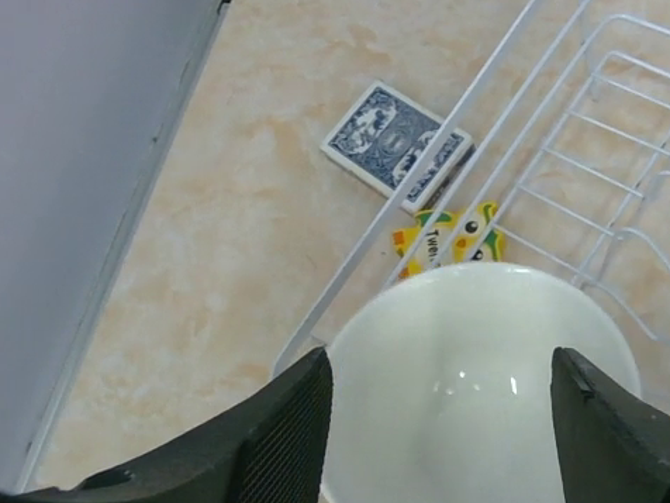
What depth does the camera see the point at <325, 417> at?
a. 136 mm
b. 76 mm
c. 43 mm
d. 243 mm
a
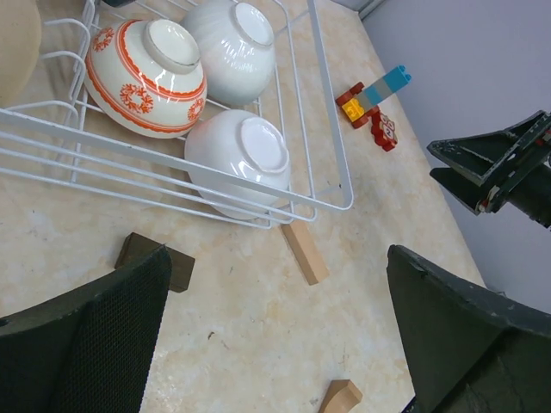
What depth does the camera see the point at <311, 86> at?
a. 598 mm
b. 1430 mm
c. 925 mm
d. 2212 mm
a
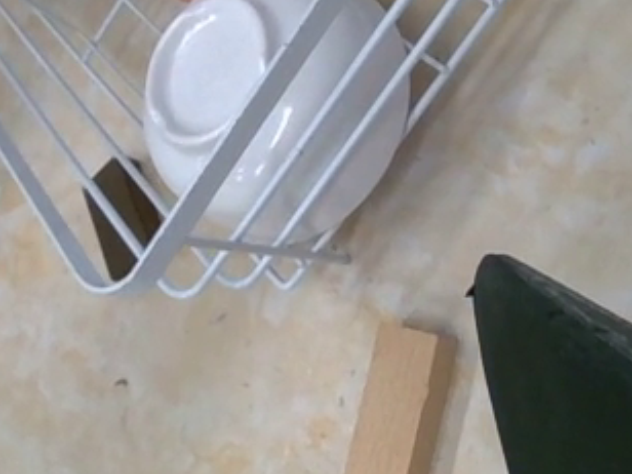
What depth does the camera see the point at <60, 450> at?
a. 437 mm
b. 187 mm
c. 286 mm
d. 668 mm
a
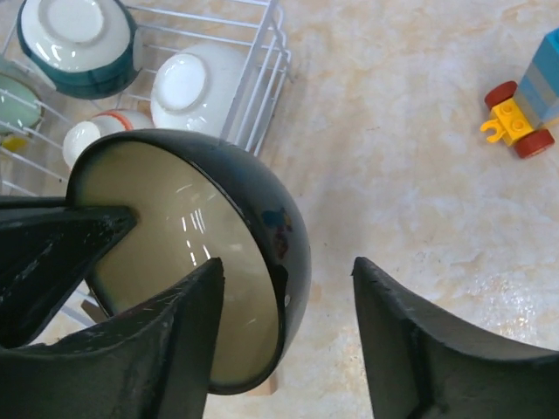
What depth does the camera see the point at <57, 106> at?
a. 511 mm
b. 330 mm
a
